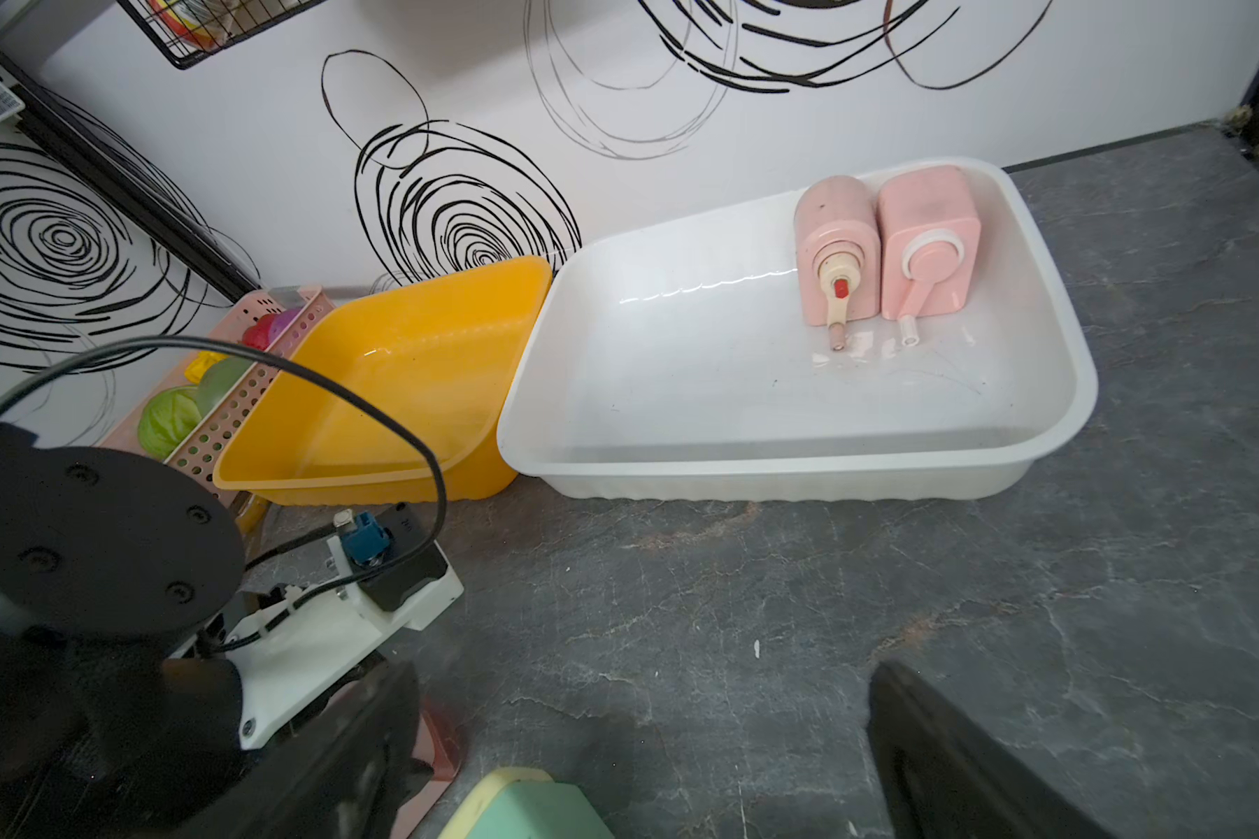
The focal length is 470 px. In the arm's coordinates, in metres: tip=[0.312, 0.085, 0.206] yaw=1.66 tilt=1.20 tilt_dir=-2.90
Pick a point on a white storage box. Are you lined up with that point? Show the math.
White storage box: pixel (680, 391)
Going straight down, the gripper lands at: (786, 781)
Error right in the image ≈ -0.041 m
Error up in the image ≈ 0.253 m
Image right, in the arm's axes = (cos(yaw), sin(yaw)) = (cos(1.66), sin(1.66)) = (-0.089, 0.996)
Image up, in the arm's axes = (-sin(yaw), cos(yaw)) = (-0.996, -0.089)
Move = error right · image right + error up · image up = -0.041 · (-0.089, 0.996) + 0.253 · (-0.996, -0.089) = (-0.248, -0.063) m
New position = tip + move = (0.312, 0.085) + (-0.248, -0.063) = (0.064, 0.022) m
Distance to move = √((-0.248)² + (-0.063)²) = 0.256 m
Lined up (within 0.02 m)? 0.256 ≥ 0.02, so no
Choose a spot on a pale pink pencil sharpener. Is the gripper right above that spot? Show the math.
Pale pink pencil sharpener: pixel (927, 211)
Going straight down, the gripper lands at: (786, 781)
Error right in the image ≈ 0.154 m
Error up in the image ≈ 0.271 m
Image right, in the arm's axes = (cos(yaw), sin(yaw)) = (cos(1.66), sin(1.66)) = (-0.089, 0.996)
Image up, in the arm's axes = (-sin(yaw), cos(yaw)) = (-0.996, -0.089)
Move = error right · image right + error up · image up = 0.154 · (-0.089, 0.996) + 0.271 · (-0.996, -0.089) = (-0.284, 0.129) m
New position = tip + move = (0.312, 0.085) + (-0.284, 0.129) = (0.028, 0.214) m
Distance to move = √((-0.284)² + 0.129²) = 0.312 m
Lined up (within 0.02 m)? 0.312 ≥ 0.02, so no
